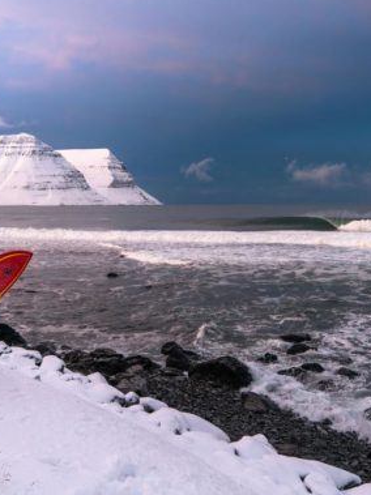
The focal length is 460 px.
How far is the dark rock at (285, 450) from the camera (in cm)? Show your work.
Edges: (273, 446), (298, 449)
Actual size ≈ 35.1 cm
Size in the image = √((298 − 273)² + (449 − 446)²) = 25 px
Depth = focal length × actual size ÷ size in the image = 460 × 35.1 ÷ 25 = 645.8 cm
